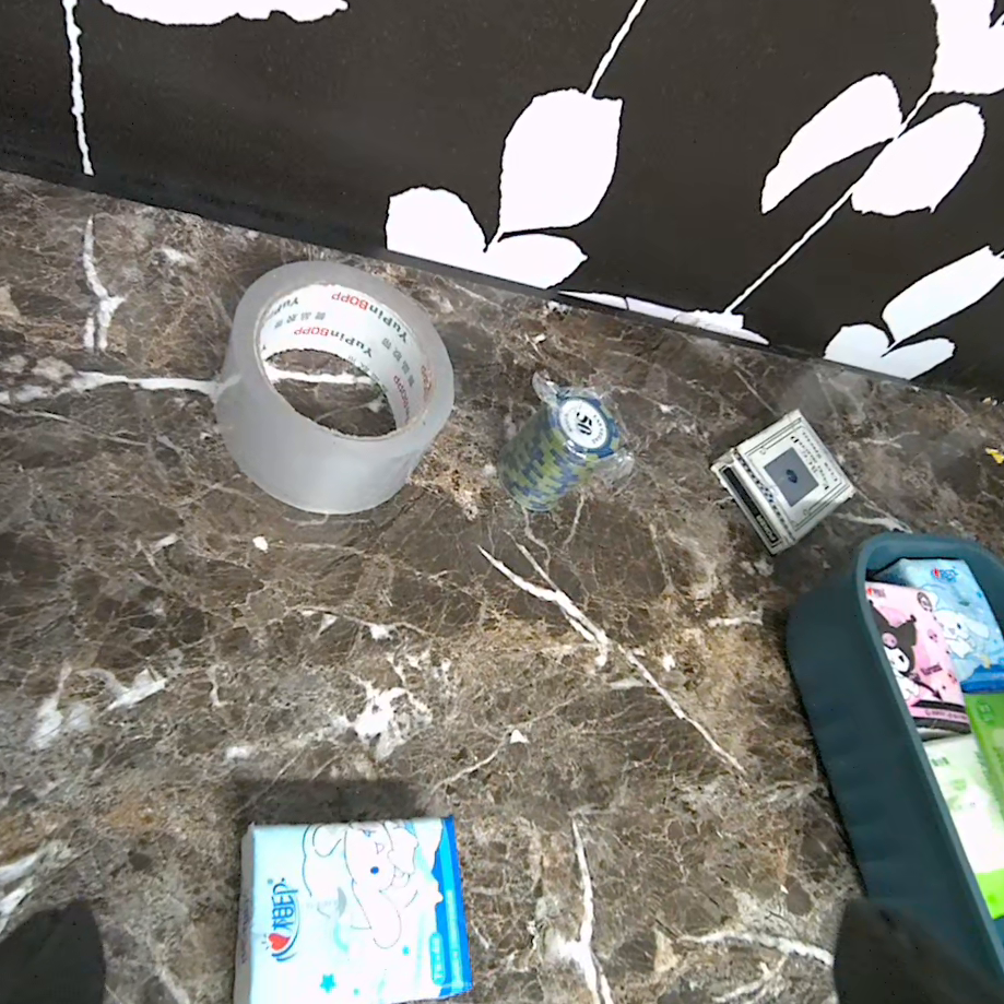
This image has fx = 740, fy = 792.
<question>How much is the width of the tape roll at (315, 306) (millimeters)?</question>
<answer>about 90 mm</answer>
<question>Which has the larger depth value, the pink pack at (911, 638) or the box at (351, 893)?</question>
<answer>the pink pack</answer>
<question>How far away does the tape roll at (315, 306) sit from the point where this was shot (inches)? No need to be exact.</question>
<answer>about 13 in</answer>
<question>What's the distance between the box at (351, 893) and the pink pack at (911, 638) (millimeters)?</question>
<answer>about 305 mm</answer>
